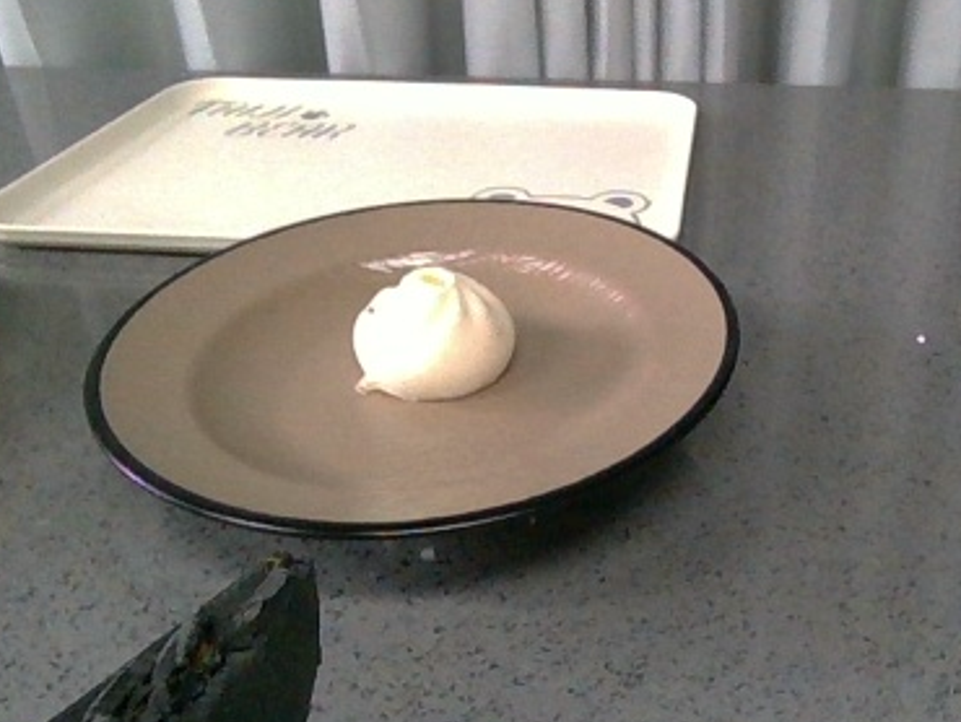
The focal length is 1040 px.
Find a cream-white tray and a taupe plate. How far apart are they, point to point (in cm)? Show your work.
Cream-white tray: pixel (219, 159), depth ≈ 65.1 cm
Taupe plate: pixel (224, 403), depth ≈ 36.0 cm
Offset across the image ≈ 18.3 cm
Depth offset = 65.1 - 36.0 = 29.1 cm
Straight-line distance = √(offset across the image² + depth offset²) = √(18.3² + 29.1²) = 34.4 cm
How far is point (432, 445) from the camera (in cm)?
35.5
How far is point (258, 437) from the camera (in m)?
0.35
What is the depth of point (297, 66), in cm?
85.8
